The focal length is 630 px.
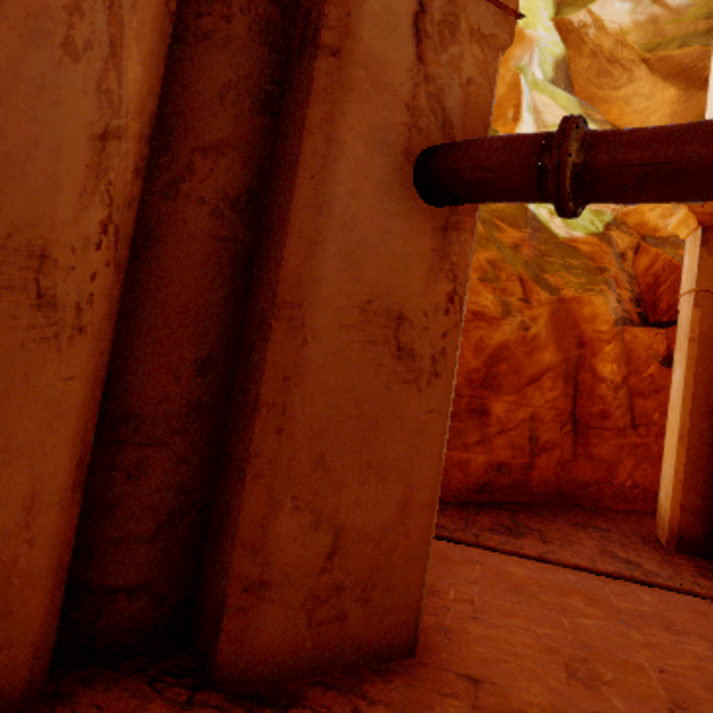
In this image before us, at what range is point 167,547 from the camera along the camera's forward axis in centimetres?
497

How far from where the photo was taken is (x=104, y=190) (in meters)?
4.00

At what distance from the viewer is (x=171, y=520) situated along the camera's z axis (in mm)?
4960

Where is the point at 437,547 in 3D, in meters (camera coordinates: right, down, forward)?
(1.07, 2.44, 8.63)

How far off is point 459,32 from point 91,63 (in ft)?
10.1

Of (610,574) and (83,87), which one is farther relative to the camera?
(610,574)

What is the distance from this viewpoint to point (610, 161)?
157 inches

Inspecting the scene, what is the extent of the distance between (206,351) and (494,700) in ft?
11.4

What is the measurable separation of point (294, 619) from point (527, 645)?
253 centimetres

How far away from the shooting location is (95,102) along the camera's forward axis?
3.89m

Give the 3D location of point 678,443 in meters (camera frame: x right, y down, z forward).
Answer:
(5.16, 1.33, 10.26)

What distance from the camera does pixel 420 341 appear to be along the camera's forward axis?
17.4ft

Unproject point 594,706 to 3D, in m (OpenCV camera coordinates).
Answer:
(1.89, 2.71, 5.36)

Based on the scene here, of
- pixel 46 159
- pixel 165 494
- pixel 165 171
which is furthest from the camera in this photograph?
pixel 165 494

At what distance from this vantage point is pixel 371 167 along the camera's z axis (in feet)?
15.8

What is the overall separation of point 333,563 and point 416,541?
82cm

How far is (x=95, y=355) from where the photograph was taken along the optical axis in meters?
4.12

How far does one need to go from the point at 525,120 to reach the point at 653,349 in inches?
232

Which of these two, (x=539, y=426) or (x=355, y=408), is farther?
(x=539, y=426)

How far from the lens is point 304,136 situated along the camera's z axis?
15.1 feet

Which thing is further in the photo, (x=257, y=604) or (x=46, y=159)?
(x=257, y=604)

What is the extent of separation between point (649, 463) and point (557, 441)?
2.16 metres

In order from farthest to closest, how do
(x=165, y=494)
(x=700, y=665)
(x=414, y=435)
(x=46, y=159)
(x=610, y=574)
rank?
(x=610, y=574) → (x=700, y=665) → (x=414, y=435) → (x=165, y=494) → (x=46, y=159)
